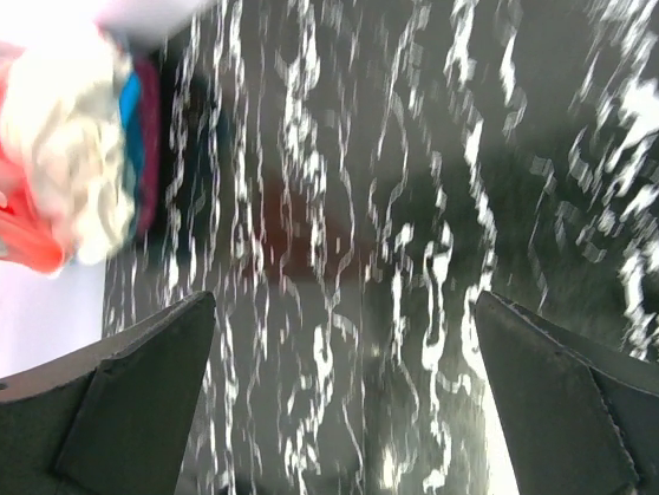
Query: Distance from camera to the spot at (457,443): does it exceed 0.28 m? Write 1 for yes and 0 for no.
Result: 1
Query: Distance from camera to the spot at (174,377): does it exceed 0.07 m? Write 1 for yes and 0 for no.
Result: 1
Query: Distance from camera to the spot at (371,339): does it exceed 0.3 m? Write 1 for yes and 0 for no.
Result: 1
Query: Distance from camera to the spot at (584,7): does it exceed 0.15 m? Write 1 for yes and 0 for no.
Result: 1
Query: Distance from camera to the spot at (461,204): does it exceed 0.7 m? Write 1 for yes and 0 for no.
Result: 0
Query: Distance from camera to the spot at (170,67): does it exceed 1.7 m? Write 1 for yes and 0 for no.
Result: 0
